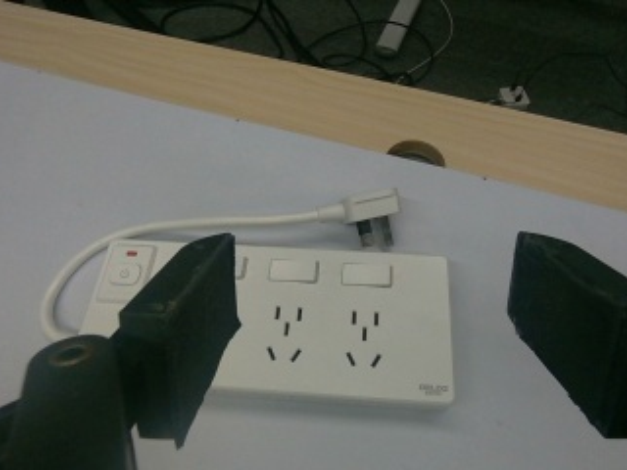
Point [304, 378] appears at a camera distance of 22.9 centimeters.
The photo places point [251, 418] at a depth of 24.5 centimeters.
In camera coordinates, the white plug near [367, 214] has a depth of 26.5 centimeters.
The estimated depth of point [367, 204] from the camera is 26.5 centimeters.
Depth-wise, point [535, 73] exceeds point [98, 28] by 73.0 centimeters.
The nearer to the camera, of the strip near [312, 333] and point [228, 81], is the strip near [312, 333].
The camera is separated from point [138, 282] by 26.3 centimeters.
